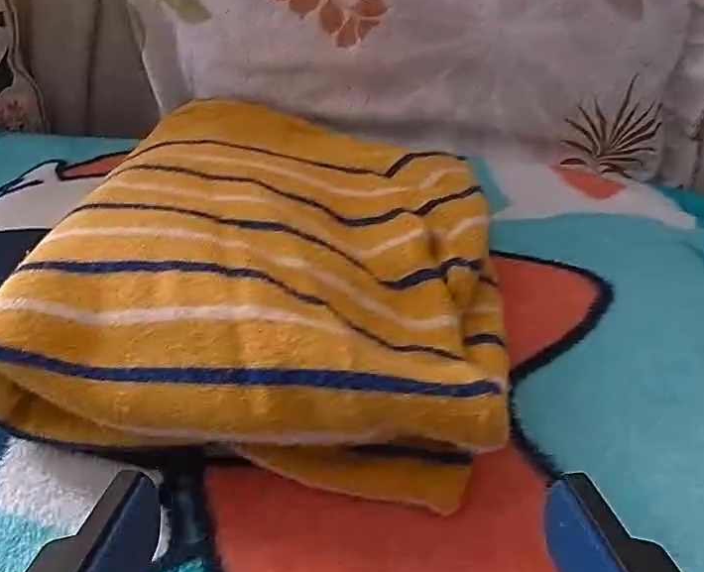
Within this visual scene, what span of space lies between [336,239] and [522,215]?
0.599 feet

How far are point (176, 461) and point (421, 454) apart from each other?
96mm

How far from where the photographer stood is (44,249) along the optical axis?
22.8 cm

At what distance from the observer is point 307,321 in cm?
19.6

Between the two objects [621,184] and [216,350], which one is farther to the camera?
[621,184]

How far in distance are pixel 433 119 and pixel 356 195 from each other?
17.7 cm

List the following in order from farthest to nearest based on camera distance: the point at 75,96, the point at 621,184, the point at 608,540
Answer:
the point at 75,96 → the point at 621,184 → the point at 608,540

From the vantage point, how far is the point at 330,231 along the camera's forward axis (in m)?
0.27

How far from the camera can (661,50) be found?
1.270ft

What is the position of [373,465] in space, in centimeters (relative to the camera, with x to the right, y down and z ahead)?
(0.8, 6.5, 21.5)

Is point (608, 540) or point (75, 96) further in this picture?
point (75, 96)

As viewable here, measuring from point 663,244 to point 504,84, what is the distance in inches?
6.30

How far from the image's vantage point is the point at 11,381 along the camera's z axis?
0.674ft

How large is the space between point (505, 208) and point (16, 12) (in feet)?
1.44

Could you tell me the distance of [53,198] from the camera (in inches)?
15.72

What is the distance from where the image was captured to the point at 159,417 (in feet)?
0.63

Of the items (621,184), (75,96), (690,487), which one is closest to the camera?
(690,487)

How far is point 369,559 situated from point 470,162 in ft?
1.07

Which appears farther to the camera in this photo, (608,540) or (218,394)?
(218,394)

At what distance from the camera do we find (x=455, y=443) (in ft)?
0.59

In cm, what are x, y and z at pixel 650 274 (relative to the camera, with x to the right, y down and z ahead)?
(18.4, -0.9, 34.4)

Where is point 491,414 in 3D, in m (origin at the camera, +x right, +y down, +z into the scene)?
(0.042, 0.038, 0.177)

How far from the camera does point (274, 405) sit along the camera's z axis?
185mm
